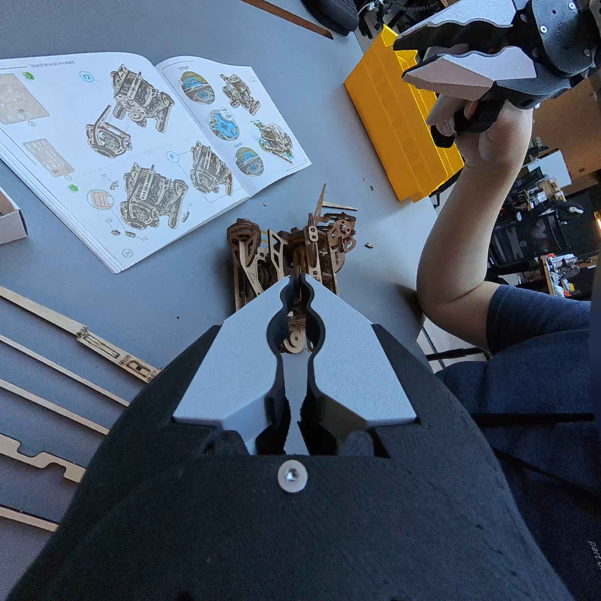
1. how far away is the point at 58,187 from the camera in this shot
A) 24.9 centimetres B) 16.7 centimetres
B) 16.7 centimetres
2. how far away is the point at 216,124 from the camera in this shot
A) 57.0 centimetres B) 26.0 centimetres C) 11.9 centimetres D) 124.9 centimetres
B) 26.0 centimetres
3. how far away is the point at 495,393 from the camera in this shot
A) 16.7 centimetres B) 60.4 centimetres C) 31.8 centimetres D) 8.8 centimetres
C) 31.8 centimetres
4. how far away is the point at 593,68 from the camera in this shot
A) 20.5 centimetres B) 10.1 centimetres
A) 20.5 centimetres
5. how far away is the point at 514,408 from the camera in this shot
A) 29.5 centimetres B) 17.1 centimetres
A) 29.5 centimetres
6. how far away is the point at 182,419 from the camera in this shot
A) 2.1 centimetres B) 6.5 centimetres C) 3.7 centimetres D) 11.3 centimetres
B) 6.5 centimetres
